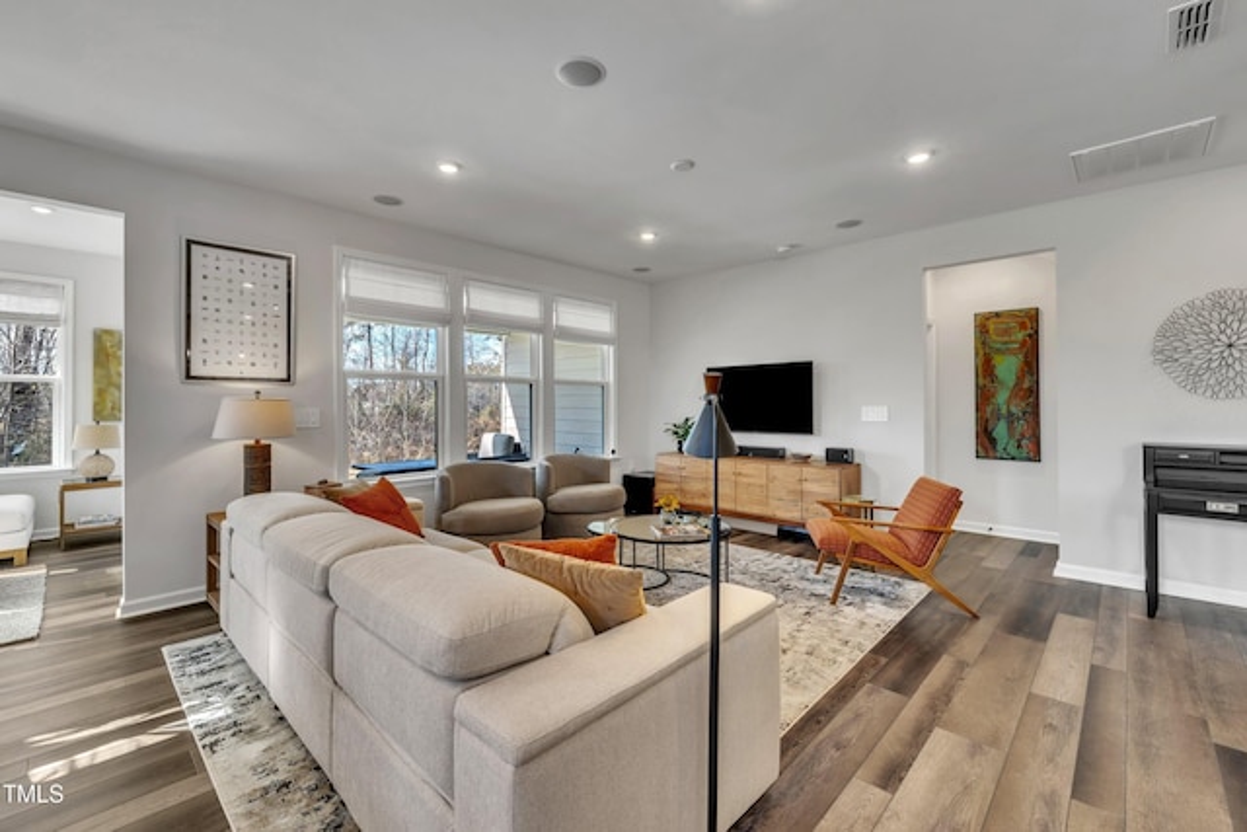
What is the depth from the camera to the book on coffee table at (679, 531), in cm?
351.4
